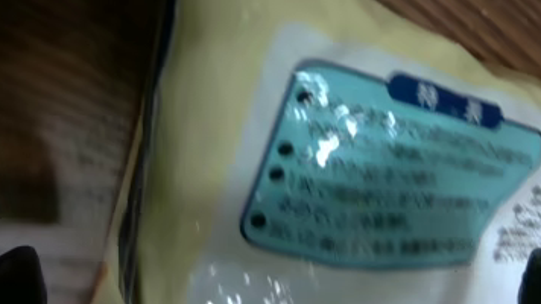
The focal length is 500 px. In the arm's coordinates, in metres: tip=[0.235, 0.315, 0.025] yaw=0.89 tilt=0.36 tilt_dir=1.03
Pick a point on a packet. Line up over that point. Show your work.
Packet: pixel (360, 167)
Where the gripper would land: (238, 197)
Gap right in the image ≈ 0.014 m
Gap up in the image ≈ 0.023 m
Image right, in the arm's axes = (cos(yaw), sin(yaw)) = (cos(0.89), sin(0.89)) = (0.629, 0.777)
Image up, in the arm's axes = (-sin(yaw), cos(yaw)) = (-0.777, 0.629)
Move = gap right · image right + gap up · image up = 0.014 · (0.629, 0.777) + 0.023 · (-0.777, 0.629) = (-0.009, 0.025) m
Goal = tip + move = (0.235, 0.315) + (-0.009, 0.025) = (0.226, 0.340) m
Length of the move = √((-0.009)² + 0.025²) = 0.027 m
Lined up to begin with (within 0.02 m)? 0.027 ≥ 0.02, so no
